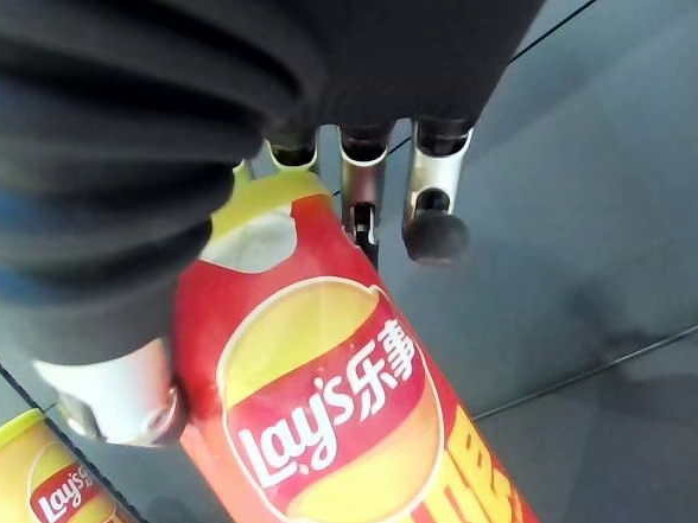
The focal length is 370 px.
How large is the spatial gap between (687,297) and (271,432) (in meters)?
0.286

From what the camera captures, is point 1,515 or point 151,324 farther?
point 1,515

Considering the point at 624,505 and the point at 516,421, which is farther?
the point at 516,421

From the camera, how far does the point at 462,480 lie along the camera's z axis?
8.9cm

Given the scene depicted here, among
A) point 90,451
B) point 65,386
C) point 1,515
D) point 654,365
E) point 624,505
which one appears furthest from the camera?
point 90,451

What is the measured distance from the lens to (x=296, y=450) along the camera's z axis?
0.079 meters

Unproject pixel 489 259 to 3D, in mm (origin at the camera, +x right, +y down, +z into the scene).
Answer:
(97, -1, 266)

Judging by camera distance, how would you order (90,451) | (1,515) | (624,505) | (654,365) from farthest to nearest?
(90,451), (654,365), (624,505), (1,515)

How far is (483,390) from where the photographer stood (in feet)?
0.965

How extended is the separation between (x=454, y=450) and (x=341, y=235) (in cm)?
5.9

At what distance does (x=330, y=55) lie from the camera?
6.1 centimetres

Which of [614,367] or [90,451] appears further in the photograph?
[90,451]

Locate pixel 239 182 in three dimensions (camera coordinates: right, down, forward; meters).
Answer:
(-0.027, -0.019, 0.090)

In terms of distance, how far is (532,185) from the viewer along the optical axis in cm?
24.8

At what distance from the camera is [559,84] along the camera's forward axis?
23.0cm

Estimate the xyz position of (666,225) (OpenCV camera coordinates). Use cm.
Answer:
(19.3, -2.1, 23.9)

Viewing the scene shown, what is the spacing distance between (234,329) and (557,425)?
0.858ft

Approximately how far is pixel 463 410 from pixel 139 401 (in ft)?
0.261

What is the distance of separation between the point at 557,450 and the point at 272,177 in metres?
0.254

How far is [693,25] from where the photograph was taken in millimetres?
210

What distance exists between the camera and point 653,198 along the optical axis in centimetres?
23.7

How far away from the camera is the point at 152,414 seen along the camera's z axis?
0.077m

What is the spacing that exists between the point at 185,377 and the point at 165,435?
1.5 cm
